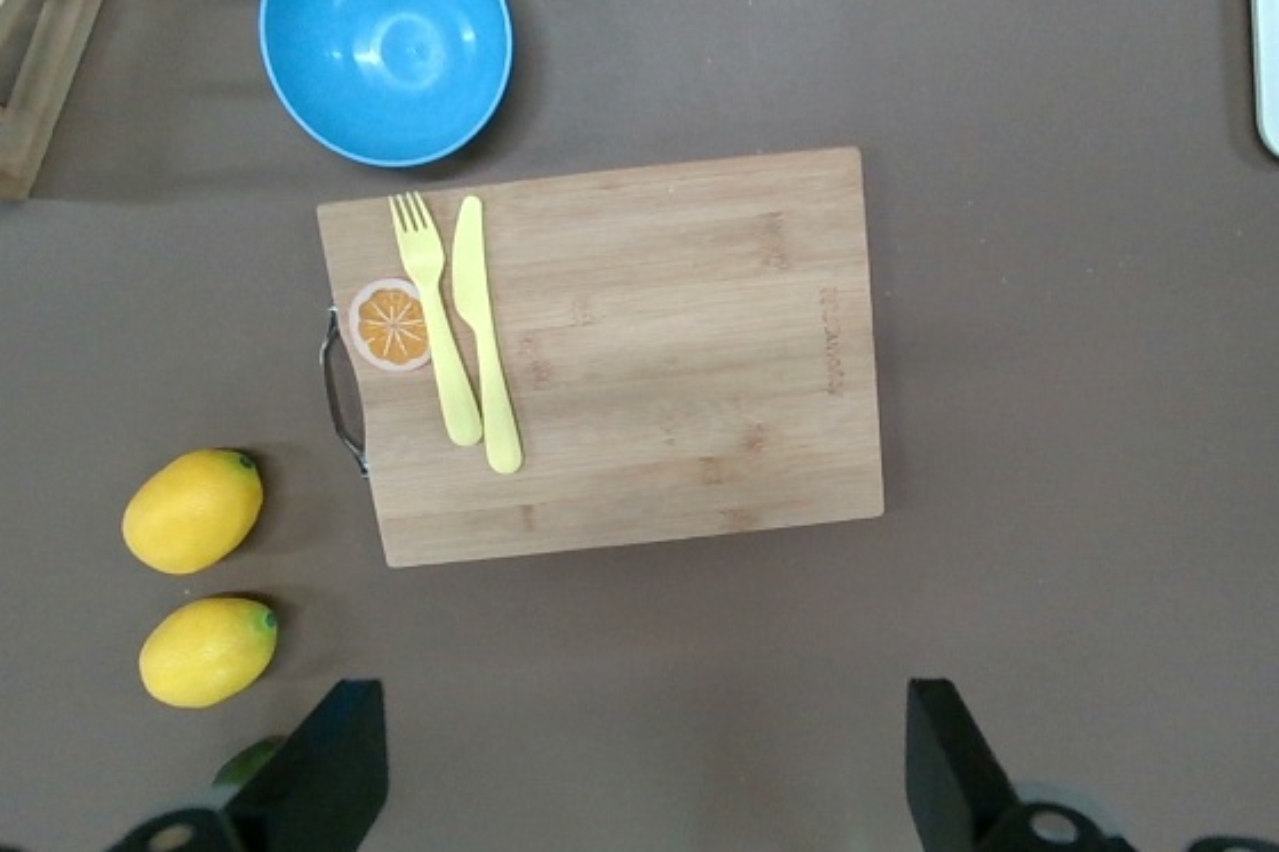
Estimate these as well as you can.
**Question:** the orange located at column 389, row 330, width
Tell me briefly.
**Answer:** 0.047 m

**Question:** Can you tell how far the orange located at column 389, row 330 is from the camera? Tell me briefly.
**Answer:** Around 0.540 m.

